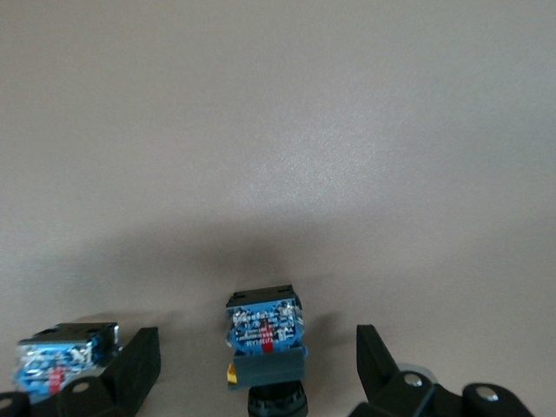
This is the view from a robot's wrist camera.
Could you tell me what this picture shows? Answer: Two blue objects with black tops rest on a plain grey surface, with black gripper fingers reaching in from the bottom edge.
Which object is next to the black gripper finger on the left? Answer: A blue, shiny object with a black top is next to the left gripper finger.
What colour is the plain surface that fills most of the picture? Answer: The surface is grey.
